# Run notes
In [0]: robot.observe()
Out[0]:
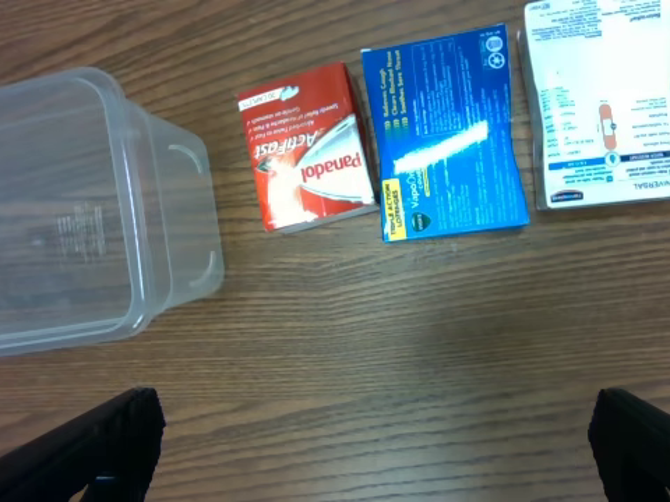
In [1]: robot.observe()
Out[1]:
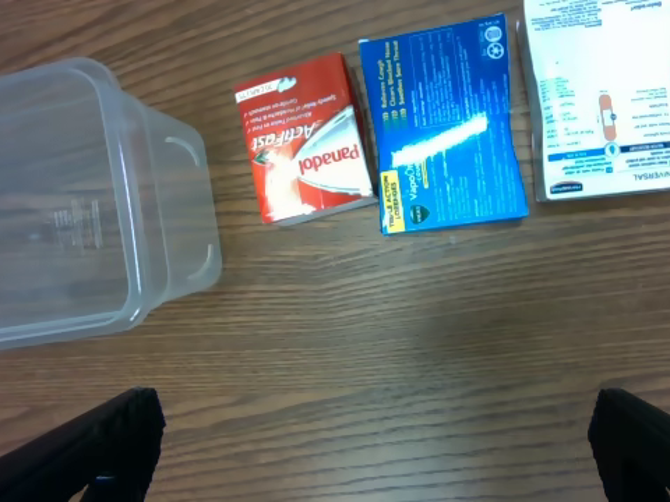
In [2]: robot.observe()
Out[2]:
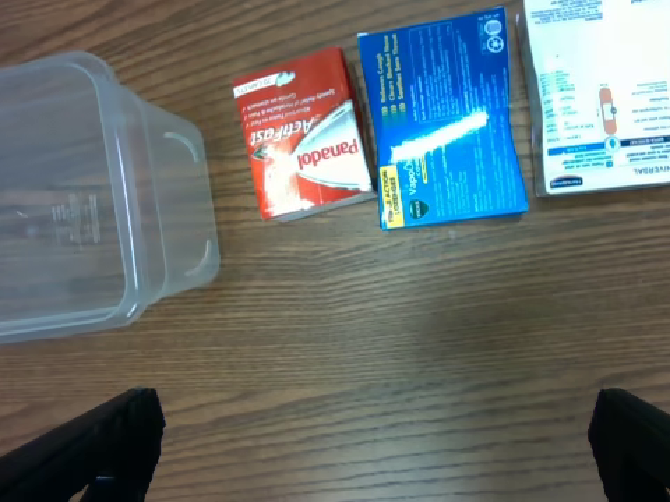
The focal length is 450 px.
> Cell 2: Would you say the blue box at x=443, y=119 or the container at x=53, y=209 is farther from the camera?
container
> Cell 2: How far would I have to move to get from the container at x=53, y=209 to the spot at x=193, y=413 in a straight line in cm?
18.4
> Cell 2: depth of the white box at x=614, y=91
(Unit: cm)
21.4
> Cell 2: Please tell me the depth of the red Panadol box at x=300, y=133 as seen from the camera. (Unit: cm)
26.7
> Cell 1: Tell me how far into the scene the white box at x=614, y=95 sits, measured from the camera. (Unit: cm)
21.5
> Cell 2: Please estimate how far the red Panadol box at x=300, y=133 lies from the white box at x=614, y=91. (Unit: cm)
16.8
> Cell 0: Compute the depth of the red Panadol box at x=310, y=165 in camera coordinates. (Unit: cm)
27.0
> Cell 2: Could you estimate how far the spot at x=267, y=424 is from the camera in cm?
31.6
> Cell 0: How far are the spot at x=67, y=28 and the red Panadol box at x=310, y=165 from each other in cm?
23.0
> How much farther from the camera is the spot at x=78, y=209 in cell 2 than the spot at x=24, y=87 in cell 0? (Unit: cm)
11.4
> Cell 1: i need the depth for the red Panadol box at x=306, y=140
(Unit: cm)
26.8
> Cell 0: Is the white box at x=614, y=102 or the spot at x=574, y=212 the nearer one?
white box at x=614, y=102
